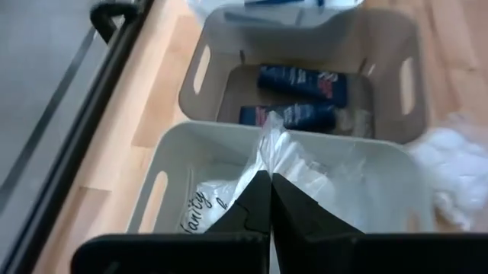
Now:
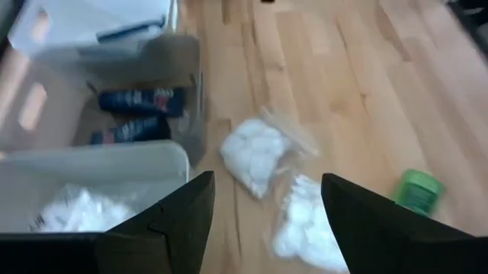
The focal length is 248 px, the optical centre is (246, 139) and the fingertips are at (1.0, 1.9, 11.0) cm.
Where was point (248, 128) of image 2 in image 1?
[445, 139]
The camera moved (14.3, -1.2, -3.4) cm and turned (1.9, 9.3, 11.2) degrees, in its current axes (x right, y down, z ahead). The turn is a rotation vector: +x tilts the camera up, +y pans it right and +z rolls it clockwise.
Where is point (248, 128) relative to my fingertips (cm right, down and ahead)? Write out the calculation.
Same point in image 1: (445, 139)
Lens distortion: small
With the camera's turn undone = (445, 139) rotated by (-1.9, -9.3, -11.2) degrees = (383, 116)
Disparity in x = 383 - 248 = 135 px
Pixels from centre = 383 - 246 = 137 px
Depth = (focal length * move right - pixels from centre * move ahead) / disparity = (248 * 14.3 - 137 * (-3.4)) / 135 = (3546.4 - (-465.8)) / 135 = 4012.2 / 135 = 29.7 cm
Right of the camera = (x - centre x) * depth / focal length = (248 - 246) * 29.7 / 248 = 0.2 cm
Down from the camera = (y - centre y) * depth / focal length = (128 - 139) * 29.7 / 248 = -1.3 cm
From the fingertips = (right, down, depth) - fingertips = (0.2, -1.3, 29.7) - (1.0, 1.9, 11.0) = (-0.8, -3.2, 18.7) cm
Between the fingers? no
